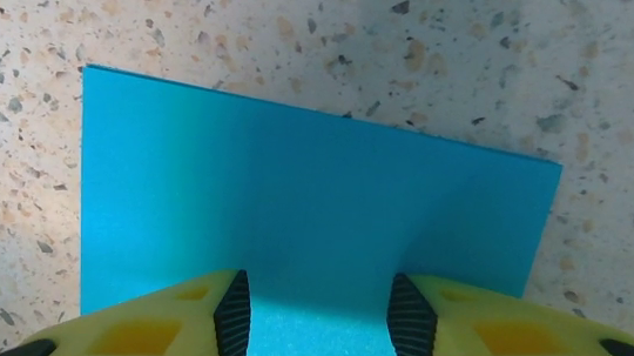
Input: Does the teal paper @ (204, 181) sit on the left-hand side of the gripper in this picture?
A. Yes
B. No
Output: A
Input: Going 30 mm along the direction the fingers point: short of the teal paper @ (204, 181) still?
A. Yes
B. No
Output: B
